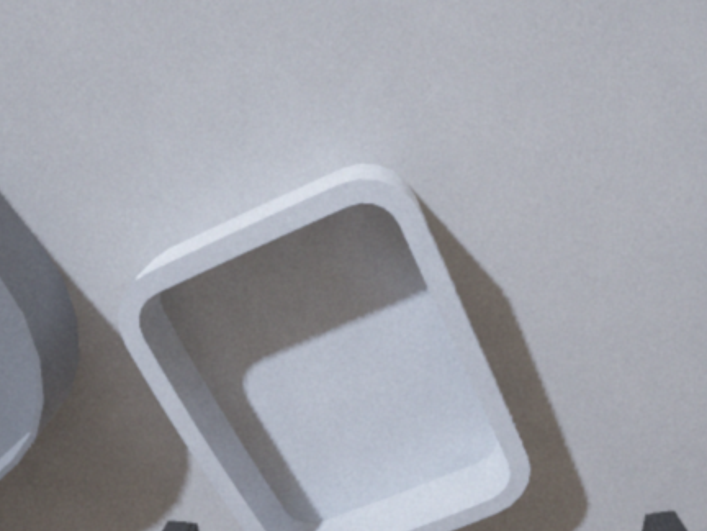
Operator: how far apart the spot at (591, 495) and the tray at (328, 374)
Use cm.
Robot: Roughly 11.2 cm.
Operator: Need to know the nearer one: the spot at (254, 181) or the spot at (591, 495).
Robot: The spot at (254, 181).
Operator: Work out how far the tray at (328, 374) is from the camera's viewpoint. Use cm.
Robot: Roughly 22.5 cm.
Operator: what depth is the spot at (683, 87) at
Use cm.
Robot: Roughly 19.7 cm.
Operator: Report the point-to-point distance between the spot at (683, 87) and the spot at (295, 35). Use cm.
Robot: Roughly 12.2 cm.
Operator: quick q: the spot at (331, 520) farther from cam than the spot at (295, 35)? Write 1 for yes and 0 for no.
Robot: 1
